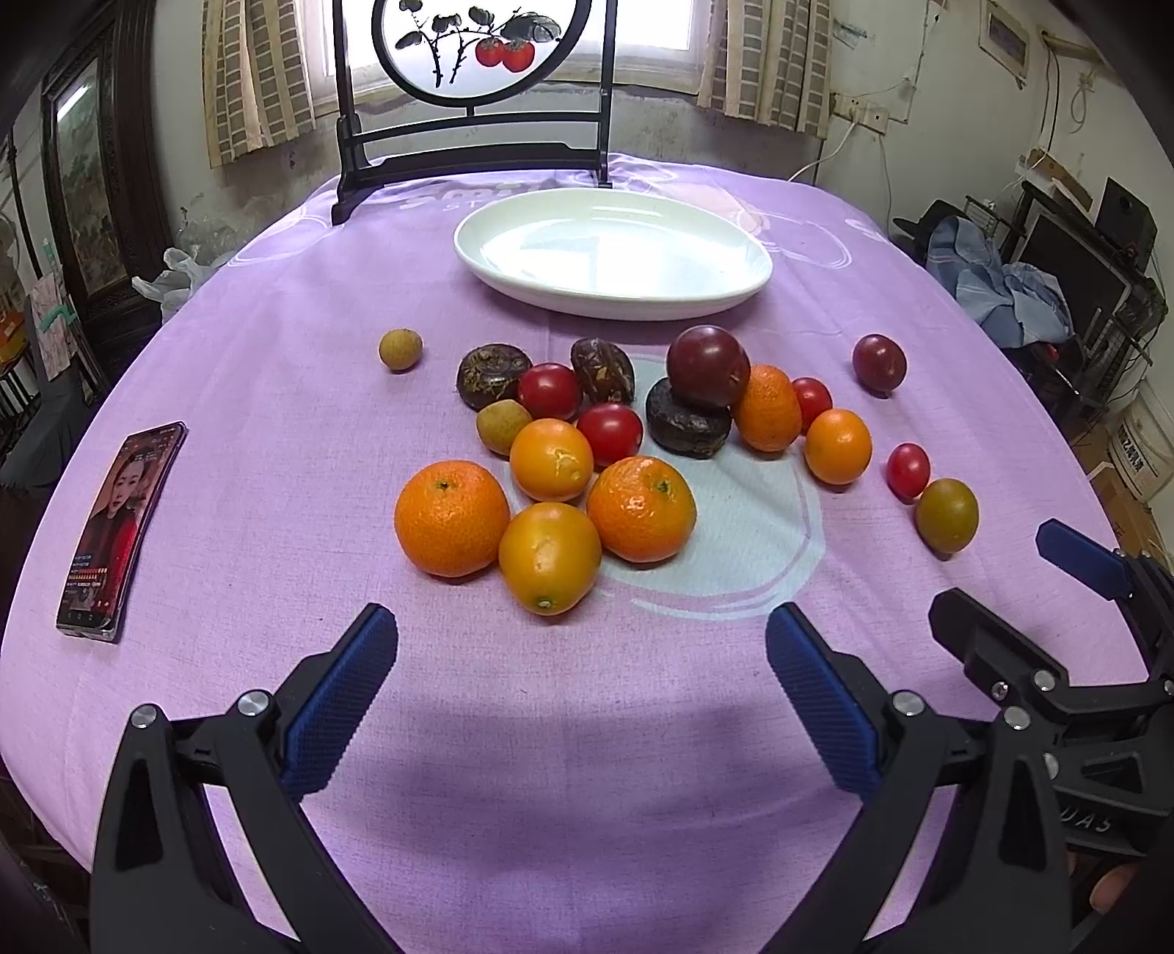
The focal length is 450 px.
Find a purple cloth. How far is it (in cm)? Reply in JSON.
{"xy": [609, 776], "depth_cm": 12.9}
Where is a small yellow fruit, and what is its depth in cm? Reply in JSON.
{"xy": [499, 422], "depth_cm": 20.2}
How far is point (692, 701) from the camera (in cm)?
14.6
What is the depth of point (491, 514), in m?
0.16
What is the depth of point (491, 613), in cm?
16.7
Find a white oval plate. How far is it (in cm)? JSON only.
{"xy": [596, 253], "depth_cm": 35.3}
